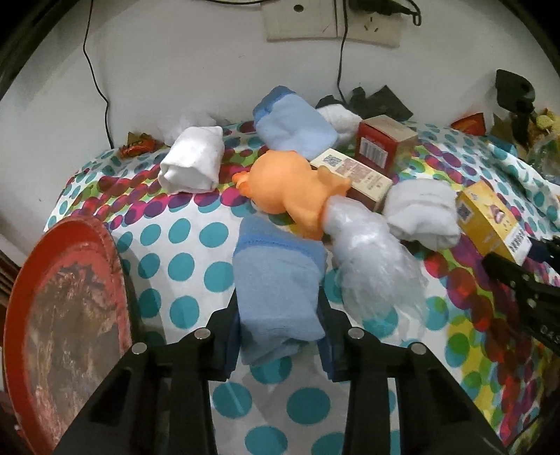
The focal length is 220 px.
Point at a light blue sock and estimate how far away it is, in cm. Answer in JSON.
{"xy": [279, 269], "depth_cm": 10.0}
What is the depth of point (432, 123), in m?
0.251
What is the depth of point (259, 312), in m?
0.090
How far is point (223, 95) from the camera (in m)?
0.240
